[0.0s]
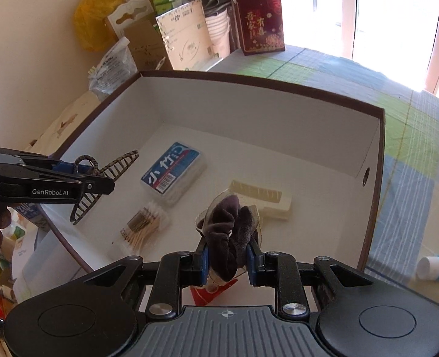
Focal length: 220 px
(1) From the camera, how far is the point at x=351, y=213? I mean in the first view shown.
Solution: Approximately 21.5 centimeters.
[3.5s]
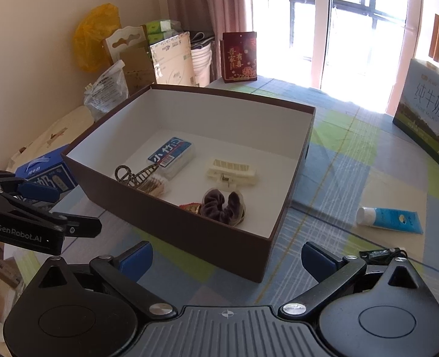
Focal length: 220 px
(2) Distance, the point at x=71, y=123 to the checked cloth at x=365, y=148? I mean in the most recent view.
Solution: Approximately 156.4 centimeters.
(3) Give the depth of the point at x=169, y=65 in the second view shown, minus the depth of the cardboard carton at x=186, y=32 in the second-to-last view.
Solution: 17.3 centimeters.
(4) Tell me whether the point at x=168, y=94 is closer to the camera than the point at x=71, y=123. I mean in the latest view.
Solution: Yes.
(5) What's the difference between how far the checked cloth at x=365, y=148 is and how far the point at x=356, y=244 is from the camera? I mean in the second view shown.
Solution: Approximately 13.7 centimeters.
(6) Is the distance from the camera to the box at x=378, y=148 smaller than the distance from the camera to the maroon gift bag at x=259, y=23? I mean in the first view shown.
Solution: Yes.
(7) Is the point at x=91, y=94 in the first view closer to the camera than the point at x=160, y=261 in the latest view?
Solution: No.
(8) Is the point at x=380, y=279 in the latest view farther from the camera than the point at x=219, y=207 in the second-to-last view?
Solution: No.
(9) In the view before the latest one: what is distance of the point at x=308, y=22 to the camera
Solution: Approximately 122.3 centimeters.
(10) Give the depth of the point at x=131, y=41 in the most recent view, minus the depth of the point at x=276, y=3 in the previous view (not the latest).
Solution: 86.5 centimeters.
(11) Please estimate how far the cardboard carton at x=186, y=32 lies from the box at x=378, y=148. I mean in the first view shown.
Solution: Approximately 113.2 centimeters.
